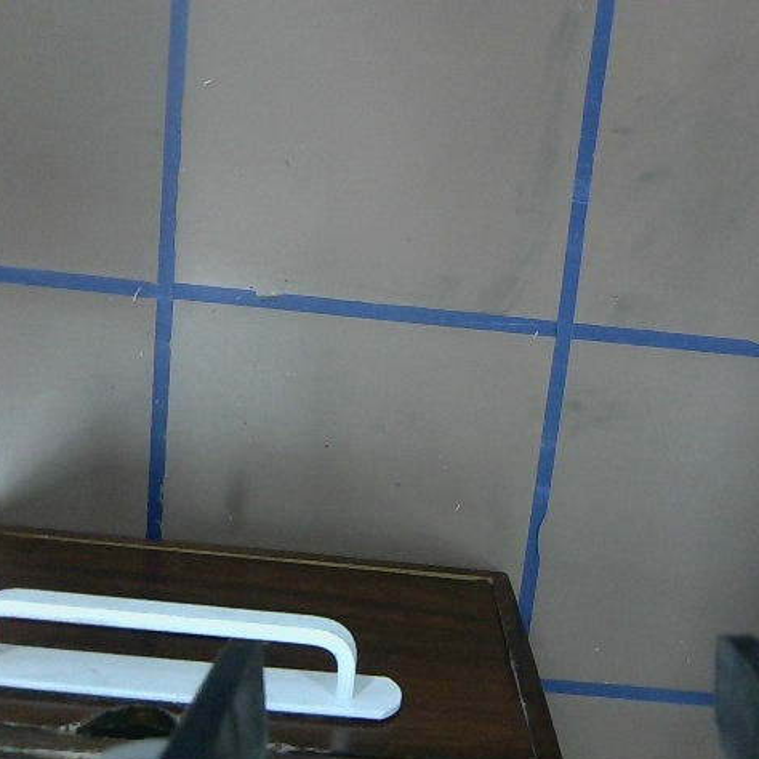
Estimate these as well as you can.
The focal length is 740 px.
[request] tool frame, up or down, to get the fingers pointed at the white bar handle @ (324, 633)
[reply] Down
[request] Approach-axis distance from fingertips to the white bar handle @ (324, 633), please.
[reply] 153 millimeters
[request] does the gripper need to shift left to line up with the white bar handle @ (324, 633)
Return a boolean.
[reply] True
